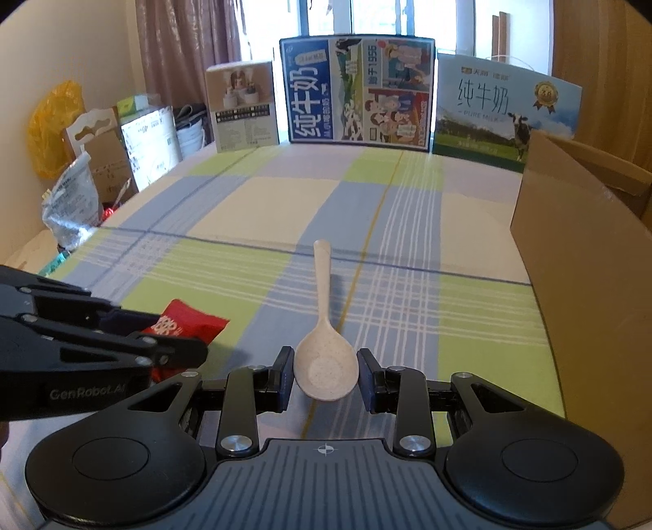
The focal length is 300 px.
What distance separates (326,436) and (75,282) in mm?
352

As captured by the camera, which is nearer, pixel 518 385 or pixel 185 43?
pixel 518 385

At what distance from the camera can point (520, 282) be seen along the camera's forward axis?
256 millimetres

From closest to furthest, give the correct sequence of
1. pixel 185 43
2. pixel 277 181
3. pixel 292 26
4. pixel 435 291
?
pixel 435 291
pixel 277 181
pixel 185 43
pixel 292 26

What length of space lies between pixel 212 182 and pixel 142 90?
1709 mm

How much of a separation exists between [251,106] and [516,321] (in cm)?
57.0

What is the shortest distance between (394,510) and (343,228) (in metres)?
0.31

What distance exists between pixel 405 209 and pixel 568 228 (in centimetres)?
20.9

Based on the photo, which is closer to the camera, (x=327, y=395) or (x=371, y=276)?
(x=327, y=395)

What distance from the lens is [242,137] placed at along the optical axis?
0.56 meters

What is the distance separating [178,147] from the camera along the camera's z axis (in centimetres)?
122.9

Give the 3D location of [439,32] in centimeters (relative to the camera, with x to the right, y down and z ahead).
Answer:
(100.7, -220.9, 187.4)

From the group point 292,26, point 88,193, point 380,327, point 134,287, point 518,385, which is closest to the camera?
point 518,385

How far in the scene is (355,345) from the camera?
0.22m

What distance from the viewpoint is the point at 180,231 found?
1.169 feet

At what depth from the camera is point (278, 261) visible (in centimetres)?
29.8

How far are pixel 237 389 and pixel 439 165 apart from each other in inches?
19.78

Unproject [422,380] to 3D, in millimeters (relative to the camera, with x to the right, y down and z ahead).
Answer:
(30, 30, 88)

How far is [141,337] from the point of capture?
13.1 centimetres

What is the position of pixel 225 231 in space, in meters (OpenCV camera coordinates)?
(-0.118, -0.061, 0.347)

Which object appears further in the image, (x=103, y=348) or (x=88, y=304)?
(x=88, y=304)

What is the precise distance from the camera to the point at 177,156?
1.23 meters

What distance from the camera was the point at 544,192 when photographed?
22.0cm
